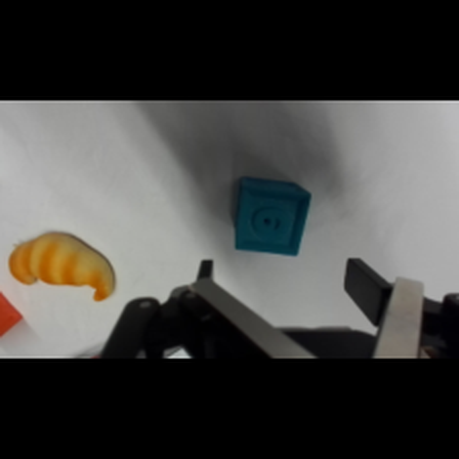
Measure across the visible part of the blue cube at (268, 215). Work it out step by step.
Actual span: about 5.3 cm
Endpoints: (236, 212), (303, 220)
Span in pixels = sqrt((303 - 236)^2 + (220 - 212)^2) = 67 px
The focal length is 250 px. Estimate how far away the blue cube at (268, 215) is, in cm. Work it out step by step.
Depth = focal length * actual span / span in pixels = 250 * 5.3 / 67 = 19.8 cm
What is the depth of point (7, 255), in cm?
27.2
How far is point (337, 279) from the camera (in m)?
0.272
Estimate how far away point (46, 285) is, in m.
0.284
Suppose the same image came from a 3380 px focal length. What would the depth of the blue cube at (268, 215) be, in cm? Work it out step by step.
Depth = focal length * actual span / span in pixels = 3380 * 5.3 / 67 = 267.4 cm
